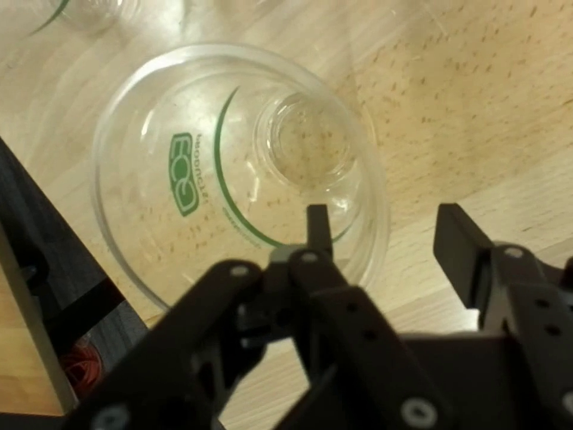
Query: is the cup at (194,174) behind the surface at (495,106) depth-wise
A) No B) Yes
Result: B
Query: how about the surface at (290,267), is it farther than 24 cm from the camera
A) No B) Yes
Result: A
